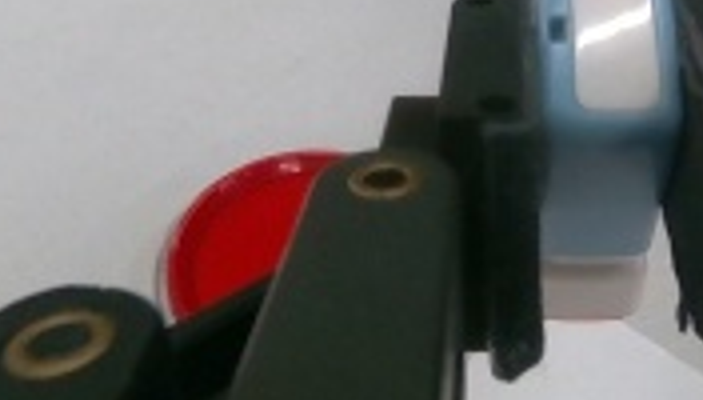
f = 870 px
[request] Checking: how far is the spot at <245, 162> from my camera right now?
[reply] 11.0 inches
[request] How much distance separates the camera from the spot at <53, 306>?
[reply] 2.7 inches
[request] The red petri dish: less than 4 inches from camera?
[reply] No
